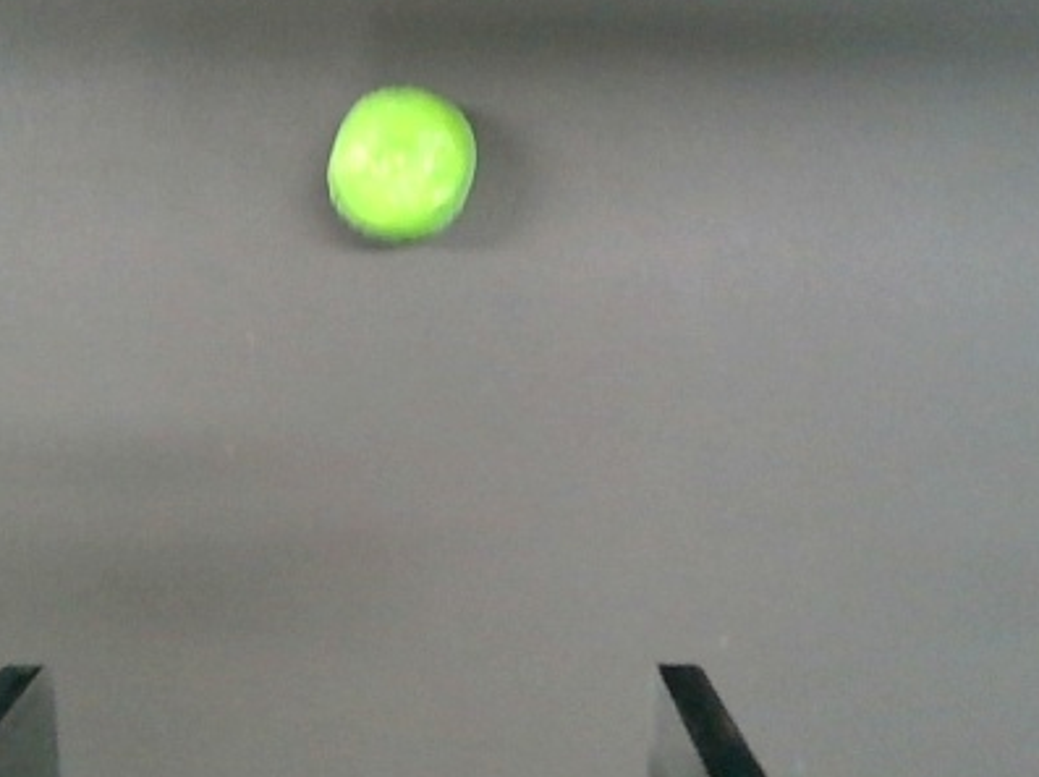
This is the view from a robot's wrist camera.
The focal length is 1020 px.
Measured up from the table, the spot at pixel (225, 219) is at 0.0cm.
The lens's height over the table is 53.4cm.
